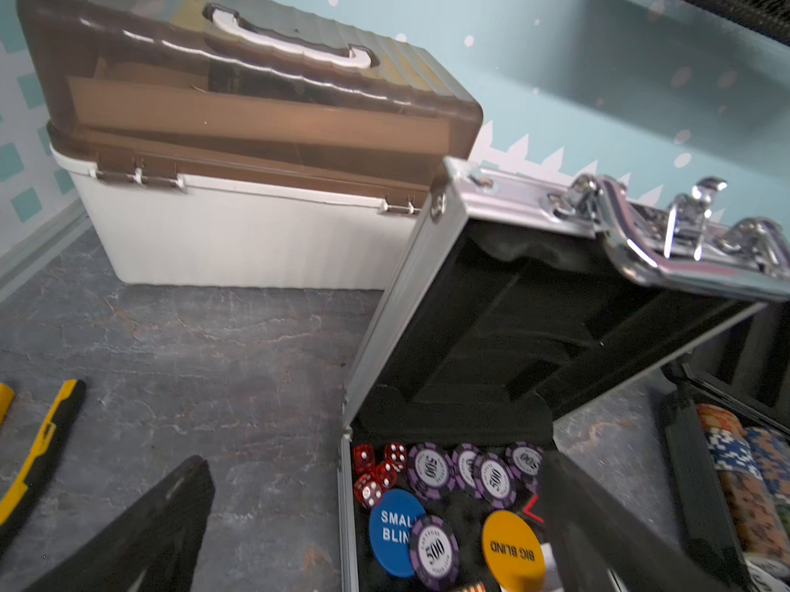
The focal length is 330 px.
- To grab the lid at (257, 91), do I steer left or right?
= left
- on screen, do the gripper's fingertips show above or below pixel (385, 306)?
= below
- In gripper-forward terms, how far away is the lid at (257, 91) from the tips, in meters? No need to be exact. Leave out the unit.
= 0.19
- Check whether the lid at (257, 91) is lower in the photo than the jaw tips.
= no
